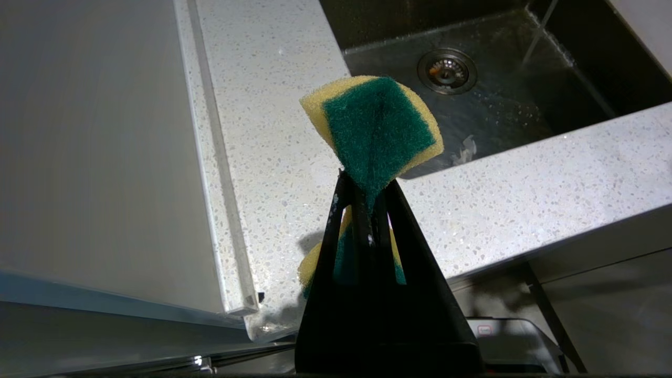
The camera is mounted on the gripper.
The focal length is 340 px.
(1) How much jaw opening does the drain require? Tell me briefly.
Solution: About 0.112 m across.
